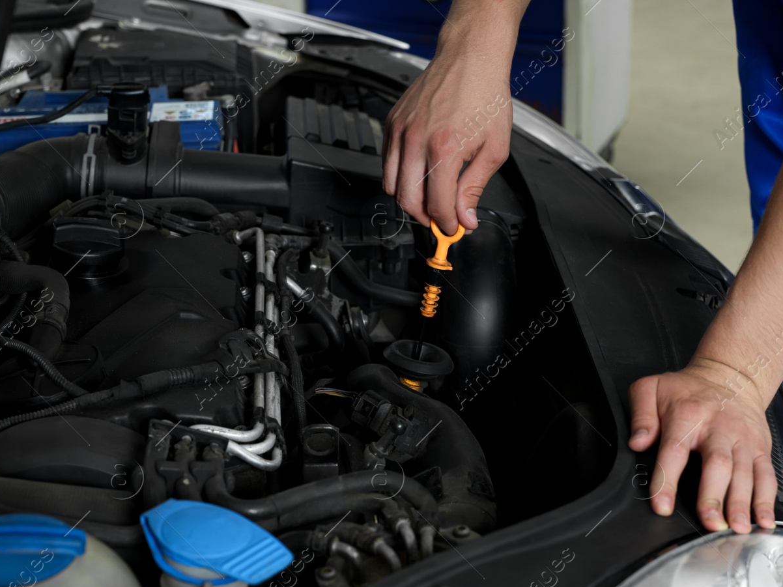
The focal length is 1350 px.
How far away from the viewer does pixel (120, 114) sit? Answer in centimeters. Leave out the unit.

107.5

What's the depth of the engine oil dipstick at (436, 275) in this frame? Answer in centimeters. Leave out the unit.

101.6

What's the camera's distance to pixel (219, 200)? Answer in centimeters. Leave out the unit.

112.7

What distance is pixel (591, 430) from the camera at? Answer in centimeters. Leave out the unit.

89.2

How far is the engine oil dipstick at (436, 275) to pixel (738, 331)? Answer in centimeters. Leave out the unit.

25.9

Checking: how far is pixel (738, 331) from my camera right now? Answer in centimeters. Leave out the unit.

85.9

